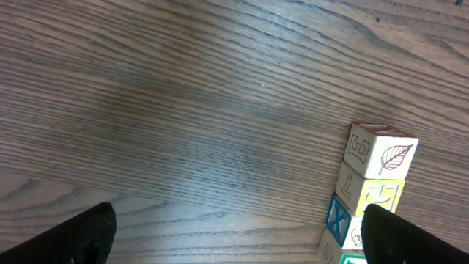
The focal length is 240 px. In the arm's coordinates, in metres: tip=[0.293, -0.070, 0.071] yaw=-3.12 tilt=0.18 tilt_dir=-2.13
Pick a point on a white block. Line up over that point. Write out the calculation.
White block: pixel (382, 146)
Going straight down, the gripper lands at: (223, 144)
Offset right in the picture: about 0.099 m
Offset up in the picture: about 0.007 m
Picture right, in the arm's axes = (cos(yaw), sin(yaw)) = (cos(-3.12), sin(-3.12)) = (-1.000, -0.022)
Picture up, in the arm's axes = (-sin(yaw), cos(yaw)) = (0.022, -1.000)
Move = offset right * picture right + offset up * picture up = 0.099 * (-1.000, -0.022) + 0.007 * (0.022, -1.000) = (-0.099, -0.009) m
New position = tip + move = (0.293, -0.070) + (-0.099, -0.009) = (0.194, -0.079) m
Distance to move = sqrt((-0.099)^2 + (-0.009)^2) = 0.099 m
Lined up already (within 0.02 m)? 0.099 >= 0.02, so no
